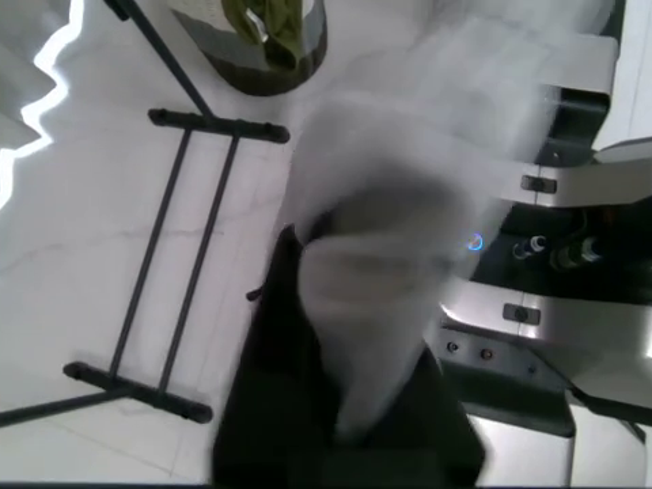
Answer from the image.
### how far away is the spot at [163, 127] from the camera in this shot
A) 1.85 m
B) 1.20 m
B

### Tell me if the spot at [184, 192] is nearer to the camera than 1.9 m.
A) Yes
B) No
A

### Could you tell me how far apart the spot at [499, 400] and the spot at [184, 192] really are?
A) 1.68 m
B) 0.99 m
B

